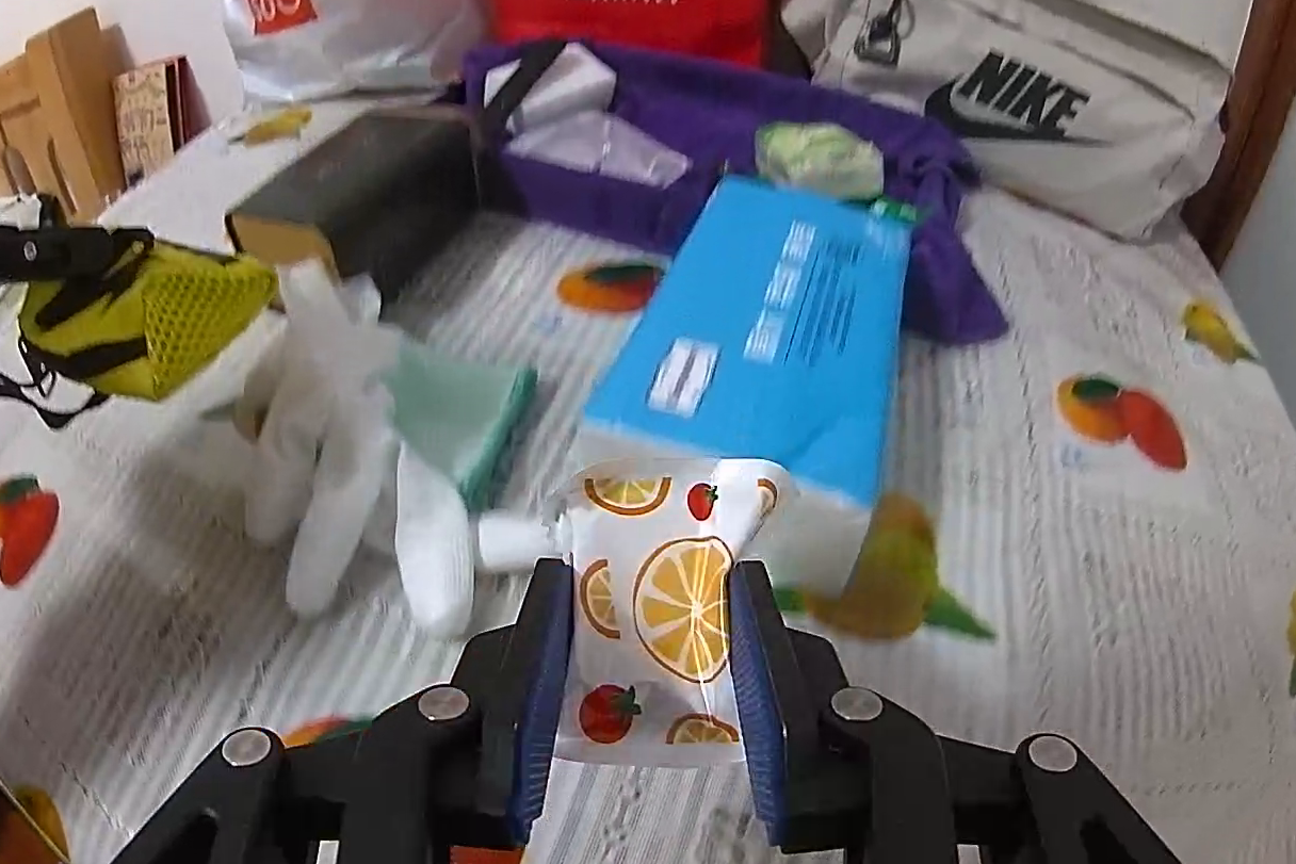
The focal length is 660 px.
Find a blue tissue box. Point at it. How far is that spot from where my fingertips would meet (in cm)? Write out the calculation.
Where the fingertips would meet: at (655, 593), depth ≈ 12.9 cm
Blue tissue box: at (763, 348), depth ≈ 20.0 cm
Ahead = object depth - fingertip depth = 20.0 - 12.9 = 7.1 cm
Right of the fingertips ≈ 3.4 cm
Down from the fingertips ≈ -5.6 cm
Distance = √(ahead² + right² + down²) = √(7.1² + 3.4² + (-5.6)²) = 9.7 cm
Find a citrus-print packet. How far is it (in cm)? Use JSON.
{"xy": [657, 536], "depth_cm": 12.7}
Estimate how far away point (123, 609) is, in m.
0.18
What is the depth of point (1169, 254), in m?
0.39
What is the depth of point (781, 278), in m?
0.22
